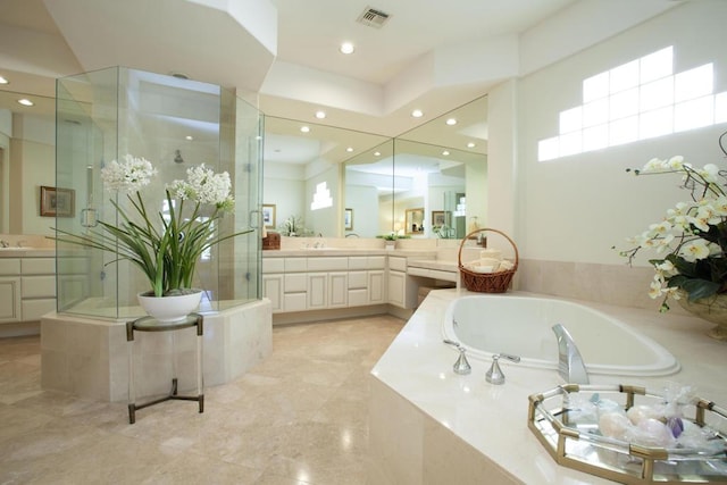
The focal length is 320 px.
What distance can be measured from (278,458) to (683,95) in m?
2.81

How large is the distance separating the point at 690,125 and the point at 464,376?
78.5 inches

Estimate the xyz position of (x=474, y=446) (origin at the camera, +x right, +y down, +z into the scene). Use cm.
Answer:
(23, 43, 67)

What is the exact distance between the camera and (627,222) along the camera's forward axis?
201 centimetres

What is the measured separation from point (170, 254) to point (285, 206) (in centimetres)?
215

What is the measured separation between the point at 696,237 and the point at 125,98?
3716 mm

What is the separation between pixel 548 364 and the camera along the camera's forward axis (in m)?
1.07

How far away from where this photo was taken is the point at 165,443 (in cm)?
144

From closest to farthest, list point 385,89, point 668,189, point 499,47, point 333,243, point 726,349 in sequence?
point 726,349 → point 668,189 → point 499,47 → point 385,89 → point 333,243

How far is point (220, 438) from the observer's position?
4.83 feet

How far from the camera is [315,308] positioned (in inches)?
134

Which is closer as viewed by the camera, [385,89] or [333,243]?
[385,89]

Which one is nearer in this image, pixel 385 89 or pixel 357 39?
pixel 357 39

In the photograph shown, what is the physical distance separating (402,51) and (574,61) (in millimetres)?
1352

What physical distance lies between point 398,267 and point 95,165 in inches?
112

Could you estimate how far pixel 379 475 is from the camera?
0.93 m

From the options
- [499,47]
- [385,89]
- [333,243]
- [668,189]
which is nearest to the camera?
[668,189]

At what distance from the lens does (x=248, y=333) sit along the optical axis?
89.1 inches

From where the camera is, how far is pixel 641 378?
3.29ft

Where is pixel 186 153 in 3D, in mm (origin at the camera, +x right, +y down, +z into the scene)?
(-1595, -800, 2867)

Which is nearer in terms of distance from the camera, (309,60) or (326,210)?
(309,60)

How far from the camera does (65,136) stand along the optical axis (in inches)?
96.0

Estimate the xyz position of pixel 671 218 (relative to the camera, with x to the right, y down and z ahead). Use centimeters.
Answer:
(137, -11, 141)
